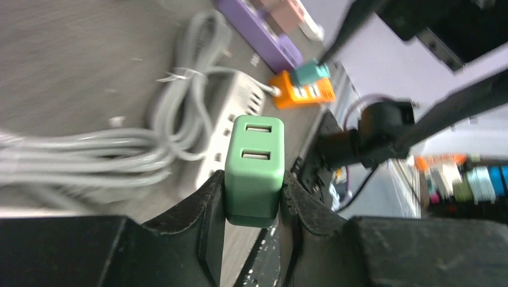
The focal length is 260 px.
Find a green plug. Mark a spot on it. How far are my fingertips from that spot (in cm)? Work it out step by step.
Where the fingertips would meet: pixel (249, 176), depth ≈ 14.9 cm
Green plug: pixel (254, 159), depth ≈ 11.2 cm
Ahead = object depth - fingertip depth = 11.2 - 14.9 = -3.7 cm
Right of the fingertips ≈ 0.3 cm
Down from the fingertips ≈ -1.1 cm
Straight-line distance = √(ahead² + right² + down²) = √((-3.7)² + 0.3² + (-1.1)²) = 3.9 cm
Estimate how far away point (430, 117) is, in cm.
18.5
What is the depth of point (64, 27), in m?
0.204
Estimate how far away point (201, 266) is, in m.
0.065
